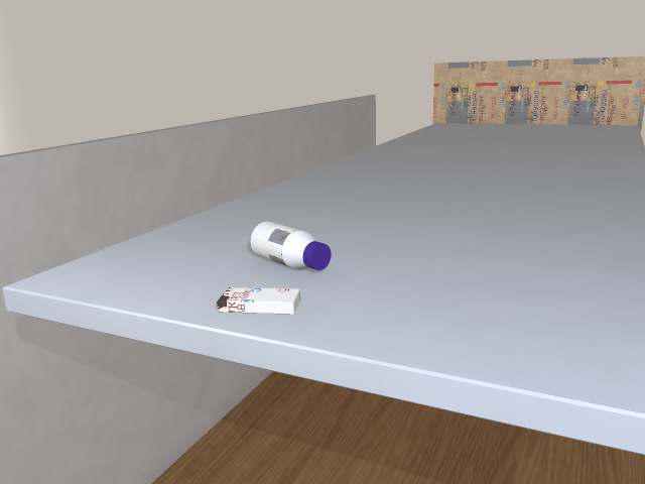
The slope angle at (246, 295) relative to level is 0°.
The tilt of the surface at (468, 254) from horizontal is 0°.
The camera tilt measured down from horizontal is 17°.
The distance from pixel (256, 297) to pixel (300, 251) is 9.8 cm.
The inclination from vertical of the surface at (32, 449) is 0°.
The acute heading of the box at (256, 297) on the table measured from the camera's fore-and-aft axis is 81°.
